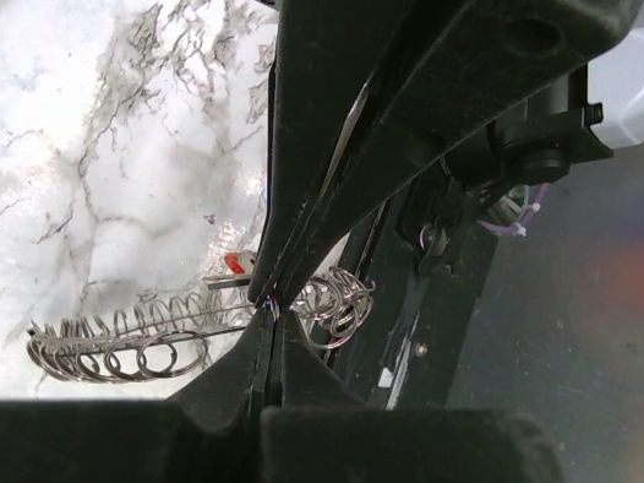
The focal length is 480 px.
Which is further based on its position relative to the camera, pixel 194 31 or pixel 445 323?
pixel 445 323

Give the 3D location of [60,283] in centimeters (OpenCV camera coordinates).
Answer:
(-16.1, 2.6, 28.5)

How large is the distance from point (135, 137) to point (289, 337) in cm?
25.1

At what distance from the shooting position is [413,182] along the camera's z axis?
1.414 ft

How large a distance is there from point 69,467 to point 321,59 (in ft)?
0.252

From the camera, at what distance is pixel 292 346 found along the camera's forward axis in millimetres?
109

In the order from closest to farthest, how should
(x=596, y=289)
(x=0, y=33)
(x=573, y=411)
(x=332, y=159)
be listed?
1. (x=332, y=159)
2. (x=0, y=33)
3. (x=573, y=411)
4. (x=596, y=289)

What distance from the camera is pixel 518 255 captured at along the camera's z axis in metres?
0.495

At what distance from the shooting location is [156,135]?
0.325 metres

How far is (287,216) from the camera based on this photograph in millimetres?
122

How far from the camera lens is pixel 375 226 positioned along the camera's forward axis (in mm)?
416

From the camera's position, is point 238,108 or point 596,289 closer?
point 238,108

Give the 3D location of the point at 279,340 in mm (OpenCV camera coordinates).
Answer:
(-10, 24, 114)

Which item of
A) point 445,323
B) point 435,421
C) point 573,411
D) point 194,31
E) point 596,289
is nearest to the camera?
point 435,421

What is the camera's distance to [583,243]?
0.551 metres

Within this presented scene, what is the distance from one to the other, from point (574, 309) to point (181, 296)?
0.430 meters

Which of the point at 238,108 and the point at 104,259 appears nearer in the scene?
the point at 104,259

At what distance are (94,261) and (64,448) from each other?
0.295 meters

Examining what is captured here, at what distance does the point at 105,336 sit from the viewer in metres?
0.284

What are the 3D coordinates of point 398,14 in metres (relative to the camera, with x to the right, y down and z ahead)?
(0.012, -0.034, 0.074)

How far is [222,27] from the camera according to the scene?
14.11 inches

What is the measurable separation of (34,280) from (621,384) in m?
0.612

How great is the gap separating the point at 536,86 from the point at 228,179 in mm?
289
